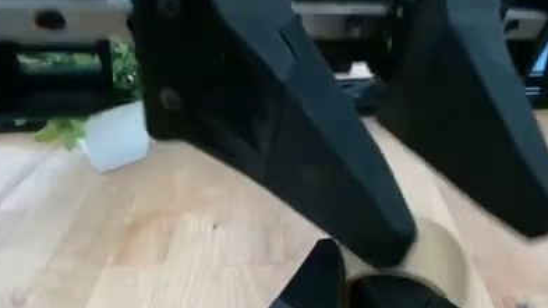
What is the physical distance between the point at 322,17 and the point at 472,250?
268mm

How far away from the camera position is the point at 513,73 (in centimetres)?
9.4

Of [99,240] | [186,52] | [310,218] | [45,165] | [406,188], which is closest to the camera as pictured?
[310,218]

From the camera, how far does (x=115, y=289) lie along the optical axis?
0.33 meters

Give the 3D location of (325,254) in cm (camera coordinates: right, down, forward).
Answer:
(1.1, 2.1, 9.4)

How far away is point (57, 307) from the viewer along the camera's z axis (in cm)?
31.5

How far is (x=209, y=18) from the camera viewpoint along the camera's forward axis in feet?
0.30

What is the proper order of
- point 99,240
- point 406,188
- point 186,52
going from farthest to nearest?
point 406,188
point 99,240
point 186,52

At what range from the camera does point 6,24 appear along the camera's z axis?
11.3 centimetres

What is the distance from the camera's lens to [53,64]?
0.429 ft

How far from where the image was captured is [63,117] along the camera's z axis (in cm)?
12.7

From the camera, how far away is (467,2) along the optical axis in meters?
0.10

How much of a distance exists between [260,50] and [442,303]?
0.176 feet

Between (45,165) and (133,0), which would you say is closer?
(133,0)

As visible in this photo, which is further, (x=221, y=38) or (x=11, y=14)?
(x=11, y=14)

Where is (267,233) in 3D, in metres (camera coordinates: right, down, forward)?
(-0.005, 0.065, 0.366)

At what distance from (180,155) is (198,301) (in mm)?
202

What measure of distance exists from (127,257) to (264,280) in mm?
112

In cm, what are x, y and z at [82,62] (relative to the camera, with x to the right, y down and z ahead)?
(-5.4, -2.6, 13.3)

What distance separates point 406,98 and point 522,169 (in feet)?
0.14

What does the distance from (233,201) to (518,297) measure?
23.7cm

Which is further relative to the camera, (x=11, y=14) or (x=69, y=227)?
(x=69, y=227)

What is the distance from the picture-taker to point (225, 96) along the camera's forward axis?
0.345 ft
